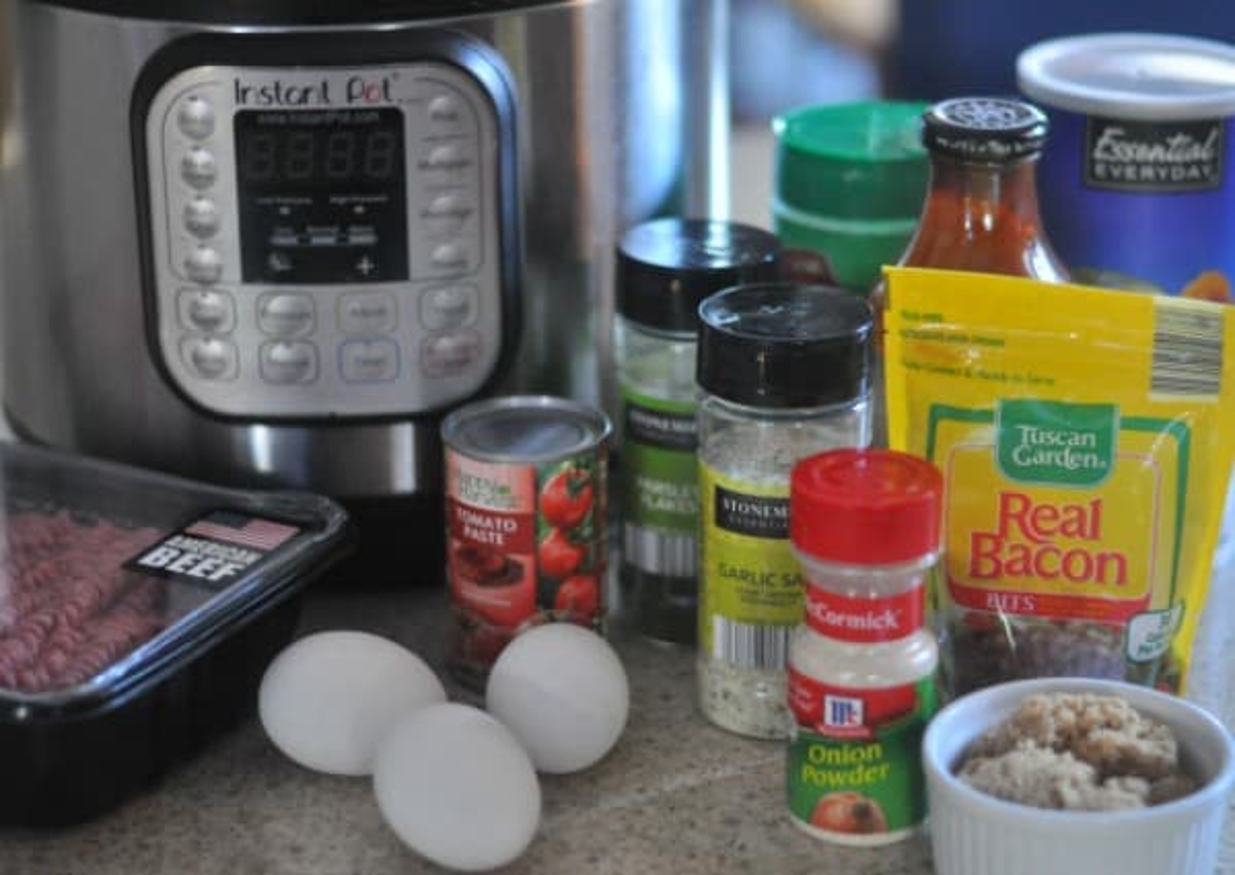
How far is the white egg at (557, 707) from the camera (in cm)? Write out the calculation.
Edges: (557, 622), (557, 774)
Physical size ≈ 4.6 cm
Size in pixels = 774 − 622 = 152 px
Focal length ≈ 2960 px
Distance from the camera = focal length × physical size ÷ size in pixels = 2960 × 4.6 ÷ 152 = 89.6 cm
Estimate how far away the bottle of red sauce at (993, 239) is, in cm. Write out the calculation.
Edges: (1031, 103), (875, 443)
Physical size ≈ 12.0 cm
Size in pixels = √((1031 − 875)² + (443 − 103)²) = 374 px
Distance from the camera = focal length × physical size ÷ size in pixels = 2960 × 12.0 ÷ 374 = 95.0 cm
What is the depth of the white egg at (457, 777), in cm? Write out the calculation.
Edges: (373, 787), (541, 787)
Physical size ≈ 4.8 cm
Size in pixels = 541 − 373 = 168 px
Distance from the camera = focal length × physical size ÷ size in pixels = 2960 × 4.8 ÷ 168 = 84.6 cm
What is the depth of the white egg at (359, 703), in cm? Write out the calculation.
Edges: (283, 754), (397, 642)
Physical size ≈ 4.9 cm
Size in pixels = √((397 − 283)² + (754 − 642)²) = 160 px
Distance from the camera = focal length × physical size ÷ size in pixels = 2960 × 4.9 ÷ 160 = 90.7 cm
